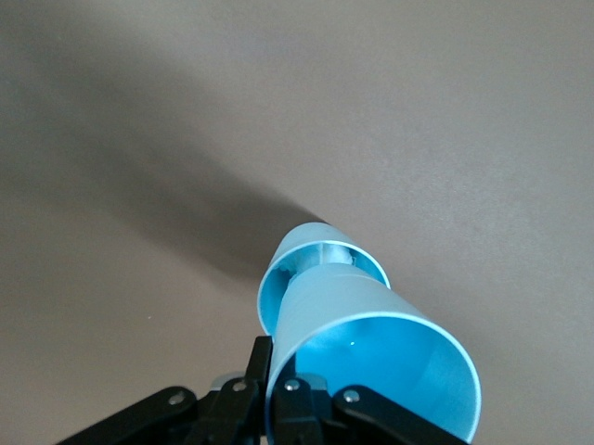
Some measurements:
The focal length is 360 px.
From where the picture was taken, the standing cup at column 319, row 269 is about 19 cm away.
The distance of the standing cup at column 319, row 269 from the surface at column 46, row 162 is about 21 cm.
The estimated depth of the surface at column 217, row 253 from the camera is 27 cm.
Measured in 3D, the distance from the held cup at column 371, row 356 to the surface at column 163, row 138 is 20 cm.
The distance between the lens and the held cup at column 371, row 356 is 19 cm.
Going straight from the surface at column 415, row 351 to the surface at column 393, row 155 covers 14 cm.
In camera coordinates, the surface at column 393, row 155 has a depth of 26 cm.
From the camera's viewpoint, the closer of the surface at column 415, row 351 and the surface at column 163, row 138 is the surface at column 415, row 351.
